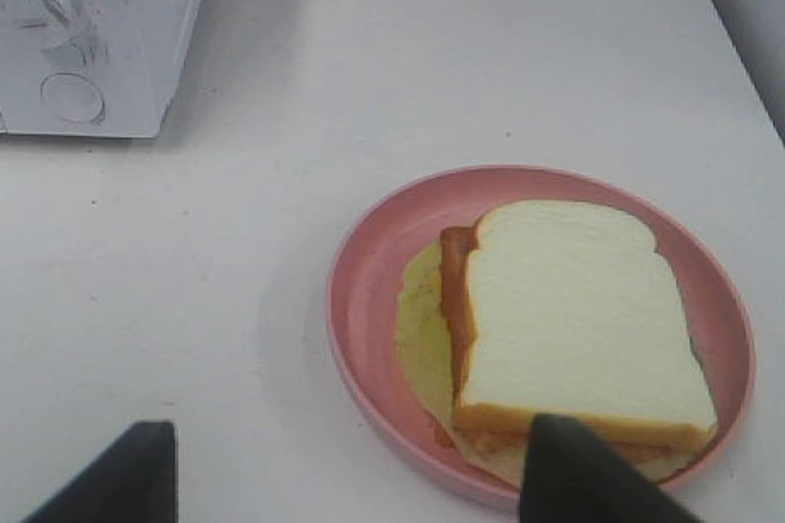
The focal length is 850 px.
**Question:** Which way is the round pink plate near (x=364, y=330) from the gripper, left or right?
**Answer:** I'd say right.

